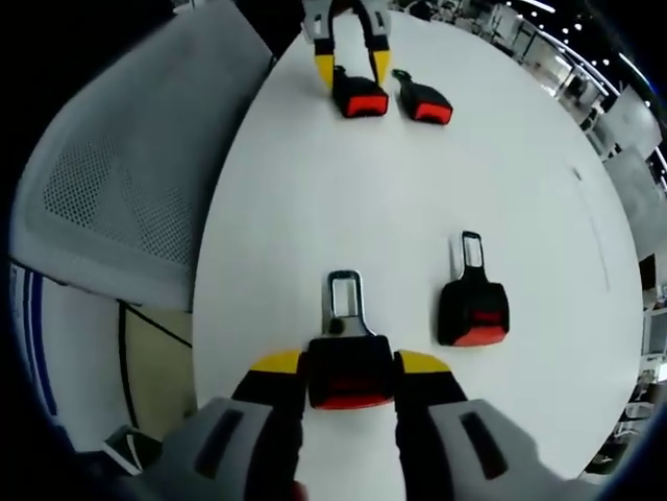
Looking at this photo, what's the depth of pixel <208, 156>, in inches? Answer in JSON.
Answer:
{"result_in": 8.0}
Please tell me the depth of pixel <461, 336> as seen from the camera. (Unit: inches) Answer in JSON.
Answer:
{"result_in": 4.6}
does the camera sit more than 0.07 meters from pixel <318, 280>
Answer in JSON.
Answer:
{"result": true}
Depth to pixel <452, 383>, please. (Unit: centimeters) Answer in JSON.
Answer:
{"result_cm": 6.9}
